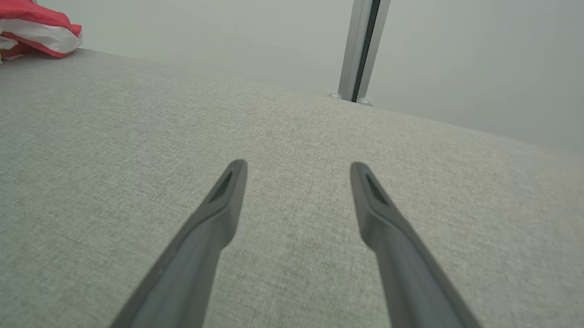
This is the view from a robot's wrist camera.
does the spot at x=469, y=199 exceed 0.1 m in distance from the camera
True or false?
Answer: True.
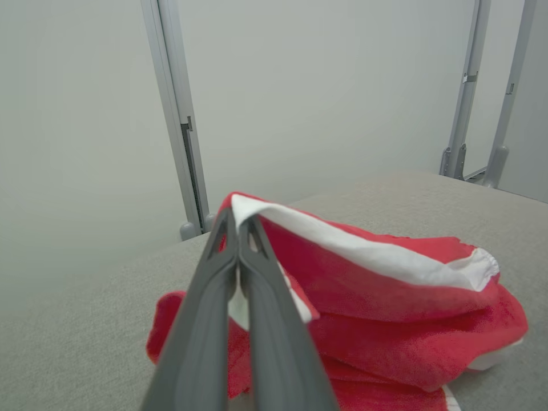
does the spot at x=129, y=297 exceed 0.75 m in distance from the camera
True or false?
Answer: False.
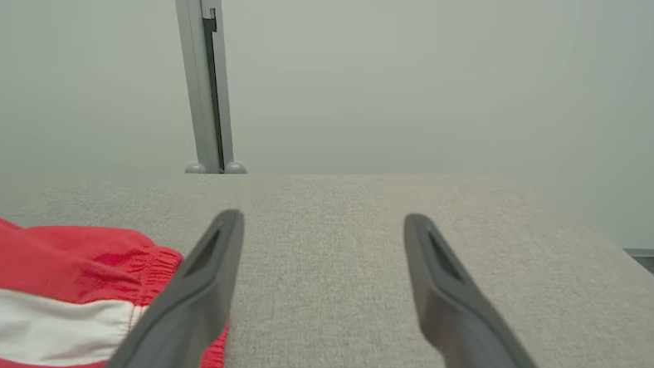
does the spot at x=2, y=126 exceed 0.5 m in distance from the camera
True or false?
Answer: True.
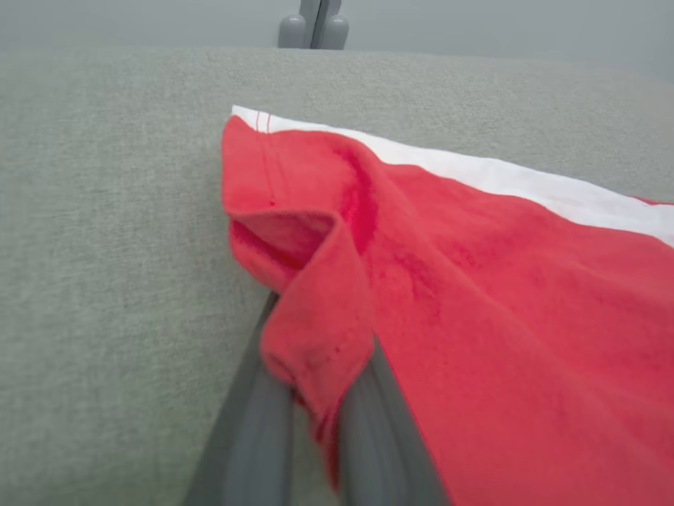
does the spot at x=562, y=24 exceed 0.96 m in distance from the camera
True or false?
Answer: False.
